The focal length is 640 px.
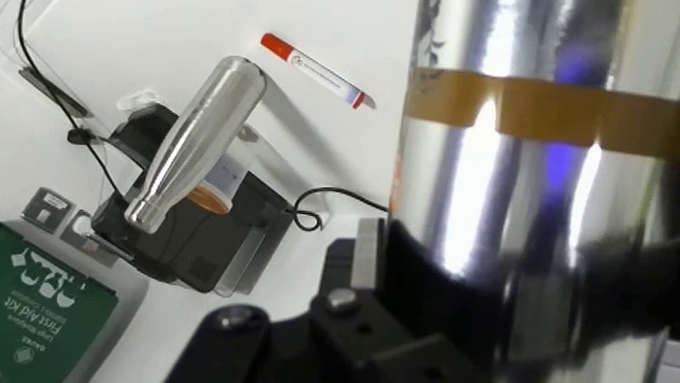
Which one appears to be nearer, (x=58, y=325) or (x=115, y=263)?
(x=58, y=325)

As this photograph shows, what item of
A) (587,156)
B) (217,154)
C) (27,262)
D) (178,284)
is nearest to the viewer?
(587,156)

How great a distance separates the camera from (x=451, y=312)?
13.7 centimetres

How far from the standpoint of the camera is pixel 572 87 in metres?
0.121

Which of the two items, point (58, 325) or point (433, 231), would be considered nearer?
point (433, 231)

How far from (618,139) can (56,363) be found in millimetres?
1632

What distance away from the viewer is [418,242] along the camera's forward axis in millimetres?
143

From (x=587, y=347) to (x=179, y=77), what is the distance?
98.4 cm

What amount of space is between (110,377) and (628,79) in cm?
160.9

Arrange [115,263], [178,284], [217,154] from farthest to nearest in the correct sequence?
[115,263]
[178,284]
[217,154]

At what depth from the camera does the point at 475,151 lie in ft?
0.429

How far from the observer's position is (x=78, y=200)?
1.643 metres

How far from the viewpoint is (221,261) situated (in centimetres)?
124.1

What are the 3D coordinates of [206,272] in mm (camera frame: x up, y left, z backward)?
(-152, 248, -1224)

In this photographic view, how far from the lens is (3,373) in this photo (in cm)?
148.3

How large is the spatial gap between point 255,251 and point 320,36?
26.34 inches

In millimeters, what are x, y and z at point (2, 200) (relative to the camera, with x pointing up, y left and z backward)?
(-20, 782, -1548)

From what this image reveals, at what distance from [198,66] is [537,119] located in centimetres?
89.3

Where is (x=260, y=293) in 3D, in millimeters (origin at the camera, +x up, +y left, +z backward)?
(-201, 154, -1269)

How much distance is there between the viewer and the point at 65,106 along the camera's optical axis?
1.481m

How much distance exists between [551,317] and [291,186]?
3.589 ft

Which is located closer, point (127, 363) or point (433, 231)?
point (433, 231)

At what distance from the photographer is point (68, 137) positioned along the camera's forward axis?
161.7 cm
